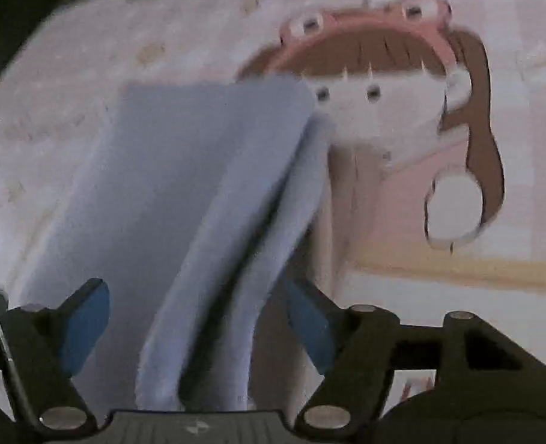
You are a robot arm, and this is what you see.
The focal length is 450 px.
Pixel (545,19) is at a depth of two hundred fifty-two millimetres.
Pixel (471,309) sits one hundred ninety-nine millimetres from the camera.
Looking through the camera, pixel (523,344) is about one hundred eighty-one millimetres away.
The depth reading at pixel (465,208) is two hundred twenty-four millimetres.
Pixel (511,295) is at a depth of one hundred ninety-three millimetres.
